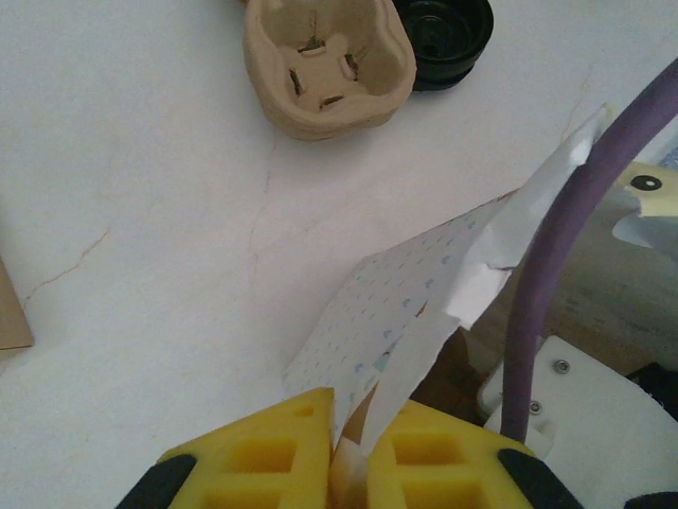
The distance from the camera to point 509,380 is 104mm.
When point 648,148 and point 106,270 are compared by camera distance, the farther is point 648,148.
In this image, the depth of point 219,381 is roughly 301mm.
The depth of point 374,469 is 61mm.
The 3D distance between point 374,469 and point 648,148 comes to 464mm.
The scene depth at point 557,263 is 87mm.
Seen from the camera, point 523,304 lies at a depth of 94mm.
The straight-line distance between point 509,380 and point 106,270 is 286mm.
